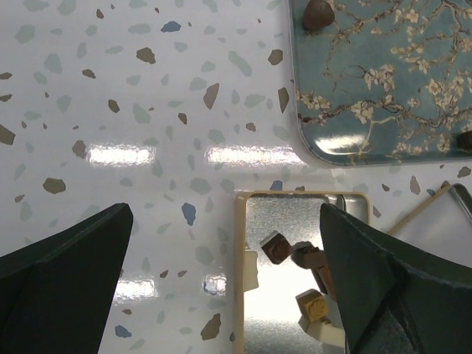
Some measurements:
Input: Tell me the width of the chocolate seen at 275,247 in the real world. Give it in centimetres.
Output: 2.4
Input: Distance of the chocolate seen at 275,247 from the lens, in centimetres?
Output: 30.2
